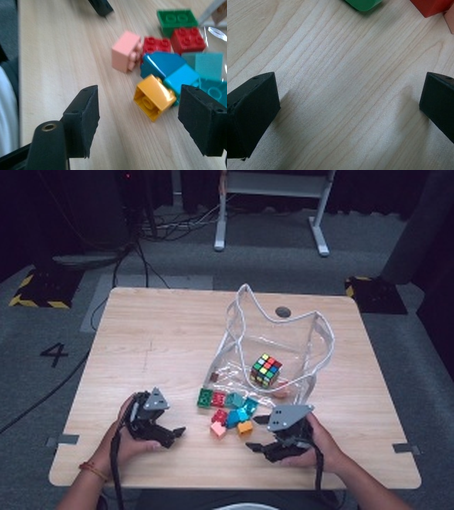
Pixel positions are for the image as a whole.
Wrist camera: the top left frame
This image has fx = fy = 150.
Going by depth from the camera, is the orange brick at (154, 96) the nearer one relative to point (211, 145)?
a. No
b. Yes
a.

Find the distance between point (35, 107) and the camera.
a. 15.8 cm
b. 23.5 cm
a.

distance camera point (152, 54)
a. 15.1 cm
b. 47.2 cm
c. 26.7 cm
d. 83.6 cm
a.

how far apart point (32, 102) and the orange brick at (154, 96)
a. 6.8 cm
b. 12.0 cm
b.

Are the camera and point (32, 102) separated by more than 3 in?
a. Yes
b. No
a.

